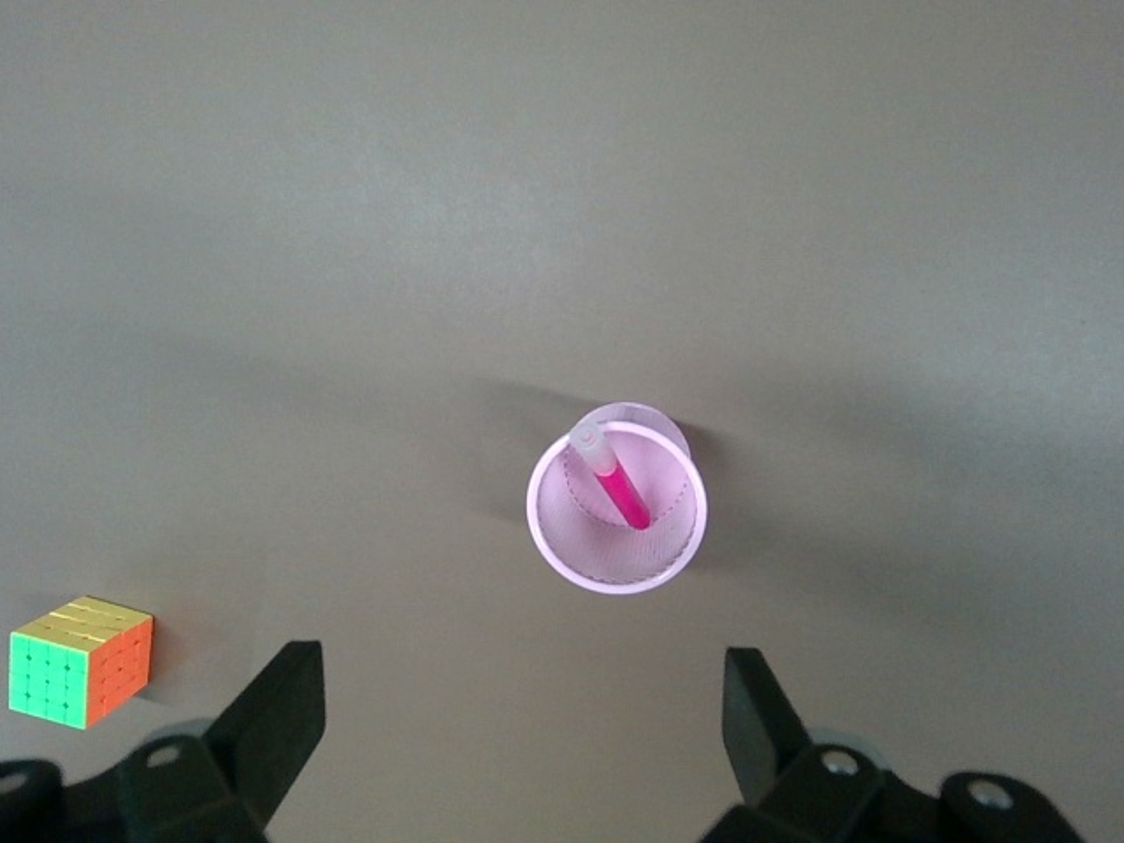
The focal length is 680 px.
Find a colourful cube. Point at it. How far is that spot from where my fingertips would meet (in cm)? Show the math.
Where the fingertips would meet: at (524, 686), depth: about 16.4 cm
Colourful cube: at (83, 661), depth: about 45.5 cm
Forward = object depth - fingertip depth = 45.5 - 16.4 = 29.1 cm
Right of the fingertips: about -31.6 cm
Down from the fingertips: about 9.4 cm
Straight-line distance = sqrt(forward^2 + right^2 + down^2) = sqrt(29.1^2 + (-31.6)^2 + 9.4^2) = 44.0 cm
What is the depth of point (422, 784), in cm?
50.1
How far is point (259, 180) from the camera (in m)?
0.44
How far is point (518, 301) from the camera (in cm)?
42.6
